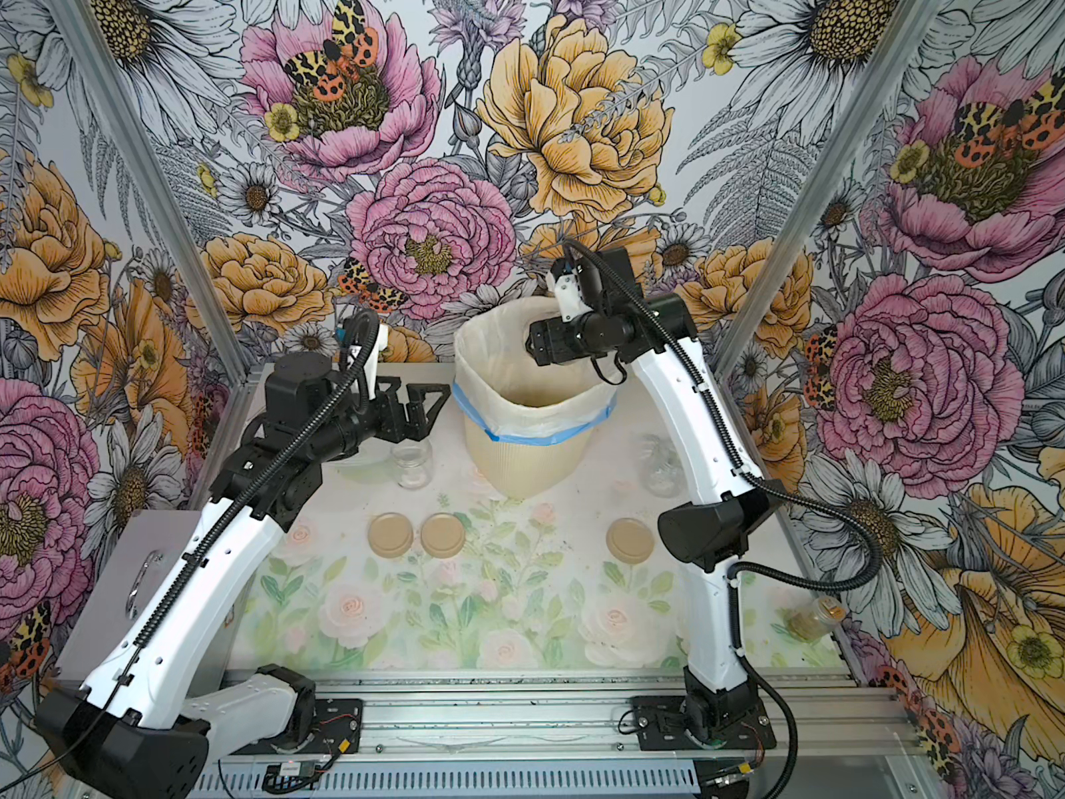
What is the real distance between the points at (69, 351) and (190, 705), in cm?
52.8
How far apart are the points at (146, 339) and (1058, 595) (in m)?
1.33
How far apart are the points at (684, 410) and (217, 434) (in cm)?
102.5
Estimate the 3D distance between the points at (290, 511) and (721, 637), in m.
0.53
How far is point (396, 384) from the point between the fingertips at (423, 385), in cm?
4.6
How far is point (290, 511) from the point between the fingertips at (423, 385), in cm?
25.8
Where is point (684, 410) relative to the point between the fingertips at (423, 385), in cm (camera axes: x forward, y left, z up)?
-13.8, -29.4, -3.4
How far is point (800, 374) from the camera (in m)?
1.00
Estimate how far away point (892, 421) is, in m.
0.79
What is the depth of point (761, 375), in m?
1.12
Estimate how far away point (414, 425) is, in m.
0.60
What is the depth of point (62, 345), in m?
0.72
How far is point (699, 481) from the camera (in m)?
0.55
